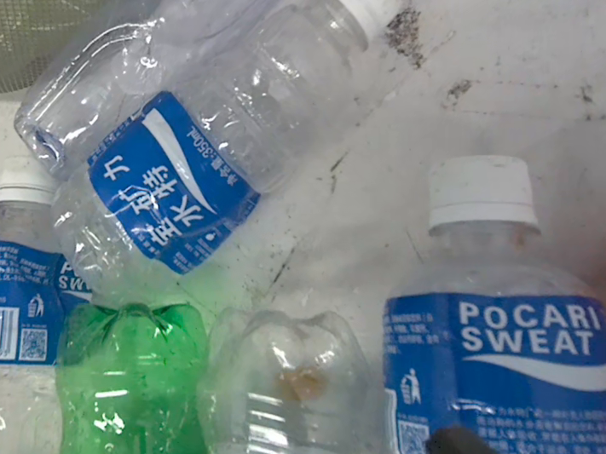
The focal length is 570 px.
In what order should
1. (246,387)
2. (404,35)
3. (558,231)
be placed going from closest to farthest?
(246,387), (558,231), (404,35)

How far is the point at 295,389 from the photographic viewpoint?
7.74 inches

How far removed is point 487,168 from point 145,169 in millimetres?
116

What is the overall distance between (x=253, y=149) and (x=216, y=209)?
26mm

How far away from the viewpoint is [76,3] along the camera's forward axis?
25.0 cm

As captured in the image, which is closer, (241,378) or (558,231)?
(241,378)

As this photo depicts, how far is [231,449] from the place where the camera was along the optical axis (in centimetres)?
20.0

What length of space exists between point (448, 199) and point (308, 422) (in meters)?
0.081

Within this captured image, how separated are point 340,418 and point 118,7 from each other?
0.178 meters

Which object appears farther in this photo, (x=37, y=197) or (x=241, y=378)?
(x=37, y=197)

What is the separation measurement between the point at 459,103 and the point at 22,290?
0.638 ft

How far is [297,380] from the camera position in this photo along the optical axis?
0.198 meters

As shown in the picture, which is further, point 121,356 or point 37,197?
point 37,197

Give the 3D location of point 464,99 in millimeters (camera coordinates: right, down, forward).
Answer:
(62, -51, 255)

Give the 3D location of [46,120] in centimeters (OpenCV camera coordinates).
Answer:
(-11.8, -4.5, 24.3)

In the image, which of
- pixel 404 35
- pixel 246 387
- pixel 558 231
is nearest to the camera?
pixel 246 387

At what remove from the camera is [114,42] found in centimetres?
23.9

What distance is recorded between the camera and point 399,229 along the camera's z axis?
0.835 feet

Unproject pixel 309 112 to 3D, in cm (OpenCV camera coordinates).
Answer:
(0.1, -4.1, 22.3)

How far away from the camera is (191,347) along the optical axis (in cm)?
22.6

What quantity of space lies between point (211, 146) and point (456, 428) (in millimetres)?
134

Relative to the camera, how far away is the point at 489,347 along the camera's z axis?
0.604 feet

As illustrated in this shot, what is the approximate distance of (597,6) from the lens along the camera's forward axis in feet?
0.820
